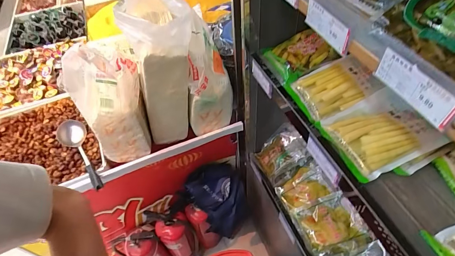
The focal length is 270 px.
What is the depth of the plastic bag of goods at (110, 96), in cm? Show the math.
Edges: (77, 43), (149, 154)
Physical size ≈ 36.8 cm
Size in pixels = √((149 - 77)² + (154 - 43)²) = 132 px
Distance = focal length × physical size / size in pixels = 270 × 36.8 / 132 = 75.3 cm
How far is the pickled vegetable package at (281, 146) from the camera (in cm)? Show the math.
Edges: (261, 167), (301, 135)
Physical size ≈ 18.4 cm
Size in pixels = √((301 - 261)² + (167 - 135)²) = 51 px
Distance = focal length × physical size / size in pixels = 270 × 18.4 / 51 = 97.4 cm
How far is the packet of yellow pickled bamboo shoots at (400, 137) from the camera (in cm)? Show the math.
Edges: (320, 121), (450, 141)
Physical size ≈ 24.5 cm
Size in pixels = √((450 - 320)² + (141 - 121)²) = 132 px
Distance = focal length × physical size / size in pixels = 270 × 24.5 / 132 = 50.1 cm
